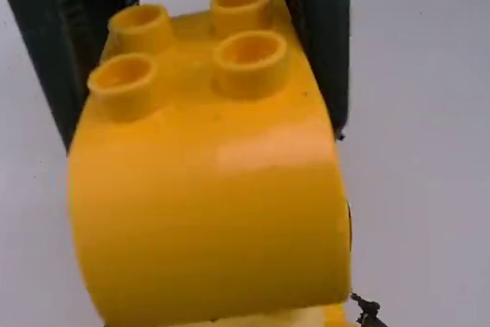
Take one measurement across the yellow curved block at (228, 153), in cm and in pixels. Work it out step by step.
Physical size ≈ 3.2 cm
Edge pixels: (68, 177), (332, 139)
Size in pixels = √((332 - 68)² + (177 - 139)²) = 267 px
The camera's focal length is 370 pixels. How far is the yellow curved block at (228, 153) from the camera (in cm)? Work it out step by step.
Distance from the camera = focal length · physical size / size in pixels = 370 · 3.2 / 267 = 4.4 cm
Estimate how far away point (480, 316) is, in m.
0.11
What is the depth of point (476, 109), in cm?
16.4
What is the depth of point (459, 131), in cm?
15.6
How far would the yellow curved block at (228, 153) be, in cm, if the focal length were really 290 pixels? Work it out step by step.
Distance from the camera = focal length · physical size / size in pixels = 290 · 3.2 / 267 = 3.5 cm
